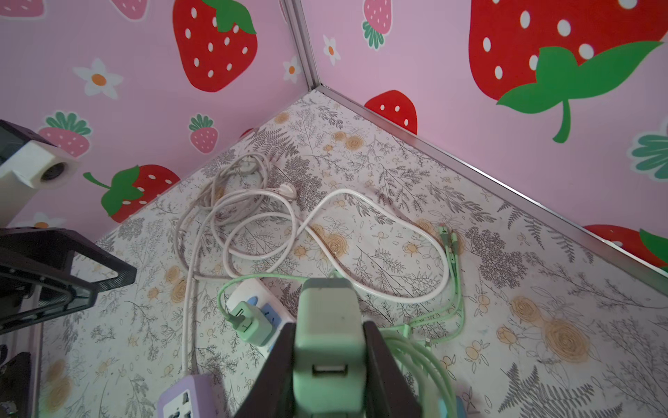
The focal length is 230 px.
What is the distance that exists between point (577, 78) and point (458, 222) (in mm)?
197

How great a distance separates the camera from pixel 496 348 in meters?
0.27

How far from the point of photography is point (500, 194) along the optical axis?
36.4cm

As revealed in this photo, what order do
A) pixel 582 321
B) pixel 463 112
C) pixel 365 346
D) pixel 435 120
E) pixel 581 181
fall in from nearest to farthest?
pixel 365 346 → pixel 582 321 → pixel 581 181 → pixel 463 112 → pixel 435 120

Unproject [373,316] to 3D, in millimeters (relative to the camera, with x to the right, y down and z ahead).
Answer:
(58, 138, 311)

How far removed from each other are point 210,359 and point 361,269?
9.52 inches

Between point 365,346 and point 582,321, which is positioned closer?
point 365,346

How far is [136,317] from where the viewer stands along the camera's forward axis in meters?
0.39

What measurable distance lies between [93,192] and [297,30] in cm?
57.3

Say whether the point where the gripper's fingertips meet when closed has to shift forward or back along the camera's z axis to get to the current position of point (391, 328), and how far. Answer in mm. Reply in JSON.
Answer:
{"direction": "forward", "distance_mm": 196}

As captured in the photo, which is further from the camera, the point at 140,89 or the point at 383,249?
the point at 140,89

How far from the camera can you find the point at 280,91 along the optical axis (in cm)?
64.6

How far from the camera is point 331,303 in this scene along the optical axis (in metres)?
0.09

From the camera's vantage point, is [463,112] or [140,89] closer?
[463,112]

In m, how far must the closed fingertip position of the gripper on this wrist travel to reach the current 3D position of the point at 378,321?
0.24

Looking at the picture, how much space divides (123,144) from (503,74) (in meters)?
0.69

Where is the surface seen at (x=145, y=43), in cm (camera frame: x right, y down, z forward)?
(-34.2, -27.9, 43.2)

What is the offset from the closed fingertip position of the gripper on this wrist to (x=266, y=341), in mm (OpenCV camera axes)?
(-80, 108, 197)

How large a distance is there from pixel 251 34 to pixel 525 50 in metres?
0.52

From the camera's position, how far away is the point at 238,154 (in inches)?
21.76

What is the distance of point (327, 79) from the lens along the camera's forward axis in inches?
24.92

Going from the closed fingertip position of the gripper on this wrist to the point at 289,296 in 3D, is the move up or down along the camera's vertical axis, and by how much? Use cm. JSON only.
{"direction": "down", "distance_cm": 7.6}

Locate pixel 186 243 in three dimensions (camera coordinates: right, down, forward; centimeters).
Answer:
(-27.4, 6.8, 44.5)

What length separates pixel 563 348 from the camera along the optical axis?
0.26m

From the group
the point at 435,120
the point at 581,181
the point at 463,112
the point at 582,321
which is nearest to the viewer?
the point at 582,321

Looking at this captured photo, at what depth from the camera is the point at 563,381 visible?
0.24 metres

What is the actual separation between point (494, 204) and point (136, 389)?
57.6 centimetres
